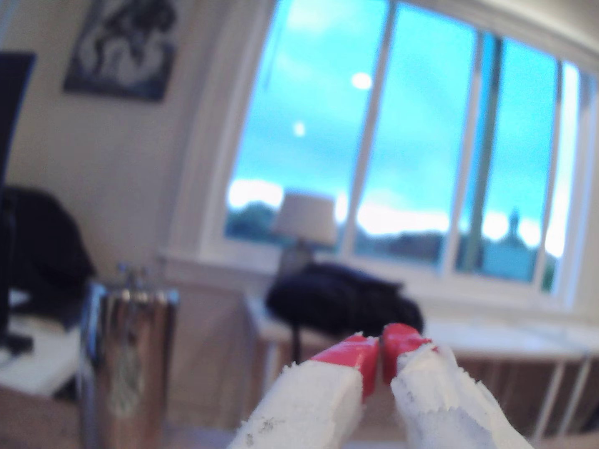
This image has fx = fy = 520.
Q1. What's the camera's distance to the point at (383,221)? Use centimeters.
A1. 198.9 centimeters

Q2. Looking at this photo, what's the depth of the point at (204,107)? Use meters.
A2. 1.781 meters

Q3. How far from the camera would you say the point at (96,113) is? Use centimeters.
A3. 172.2 centimeters

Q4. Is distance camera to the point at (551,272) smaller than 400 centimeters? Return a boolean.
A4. True

